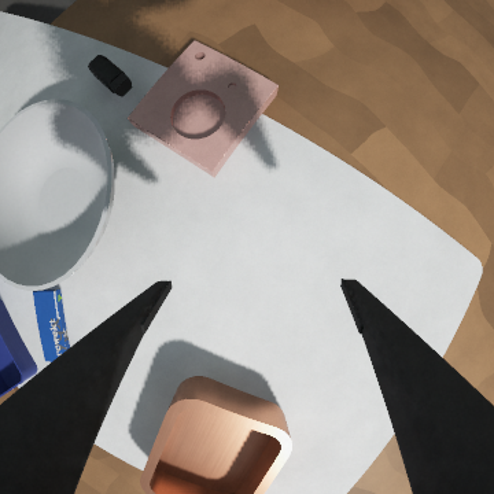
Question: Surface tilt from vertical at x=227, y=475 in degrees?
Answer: Roughly 90 degrees.

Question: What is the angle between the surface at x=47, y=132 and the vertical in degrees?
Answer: Roughly 34 degrees.

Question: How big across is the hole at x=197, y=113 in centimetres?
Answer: Roughly 3.9 centimeters.

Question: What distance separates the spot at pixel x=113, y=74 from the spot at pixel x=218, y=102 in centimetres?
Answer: Roughly 8.8 centimeters.

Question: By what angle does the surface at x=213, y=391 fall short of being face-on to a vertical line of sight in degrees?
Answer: Roughly 90 degrees.

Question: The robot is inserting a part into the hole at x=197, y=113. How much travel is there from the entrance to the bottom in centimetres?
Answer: Roughly 0.8 centimeters.

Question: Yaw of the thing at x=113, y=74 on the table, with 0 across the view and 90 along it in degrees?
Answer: Roughly 42 degrees.

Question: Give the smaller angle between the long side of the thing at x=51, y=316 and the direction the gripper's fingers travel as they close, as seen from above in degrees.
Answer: Roughly 86 degrees.

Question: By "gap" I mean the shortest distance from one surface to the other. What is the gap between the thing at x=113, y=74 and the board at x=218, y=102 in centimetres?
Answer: Roughly 2.4 centimeters.

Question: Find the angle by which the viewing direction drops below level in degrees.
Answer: Roughly 90 degrees.

